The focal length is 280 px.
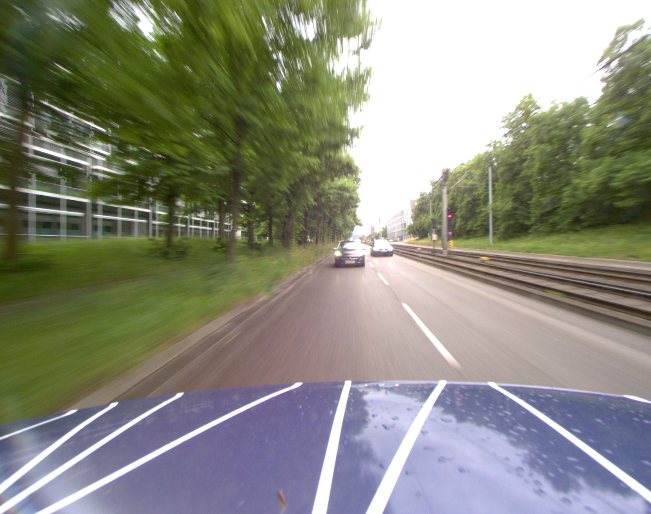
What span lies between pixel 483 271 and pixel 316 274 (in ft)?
26.4

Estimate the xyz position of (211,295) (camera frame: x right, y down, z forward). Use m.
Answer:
(-2.31, 0.78, 6.08)

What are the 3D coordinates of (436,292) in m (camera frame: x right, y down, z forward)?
(3.30, 1.05, 8.04)

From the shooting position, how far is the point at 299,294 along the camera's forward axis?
8926 millimetres

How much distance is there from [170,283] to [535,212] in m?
36.7

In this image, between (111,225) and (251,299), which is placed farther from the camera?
(111,225)

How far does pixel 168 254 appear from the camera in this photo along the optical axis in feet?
51.0

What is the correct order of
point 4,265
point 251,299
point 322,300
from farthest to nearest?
1. point 4,265
2. point 322,300
3. point 251,299

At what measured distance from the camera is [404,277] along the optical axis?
11327mm

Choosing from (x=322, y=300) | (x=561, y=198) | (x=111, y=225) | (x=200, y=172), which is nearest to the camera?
(x=322, y=300)

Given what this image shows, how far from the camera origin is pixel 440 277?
1091 centimetres

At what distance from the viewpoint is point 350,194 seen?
20.8 m

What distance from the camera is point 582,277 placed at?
9942 mm

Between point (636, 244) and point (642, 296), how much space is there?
17.8 meters

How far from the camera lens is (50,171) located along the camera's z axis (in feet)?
31.9

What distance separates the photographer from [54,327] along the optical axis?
384 centimetres

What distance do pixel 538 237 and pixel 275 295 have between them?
112ft

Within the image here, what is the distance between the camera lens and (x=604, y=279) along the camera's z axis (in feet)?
29.4

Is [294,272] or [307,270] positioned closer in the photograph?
[294,272]

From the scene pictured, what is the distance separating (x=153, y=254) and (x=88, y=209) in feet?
70.9

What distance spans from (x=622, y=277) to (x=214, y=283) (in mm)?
14153

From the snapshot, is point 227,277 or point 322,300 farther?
point 322,300

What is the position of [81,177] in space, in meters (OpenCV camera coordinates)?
(-8.14, -2.70, 10.06)
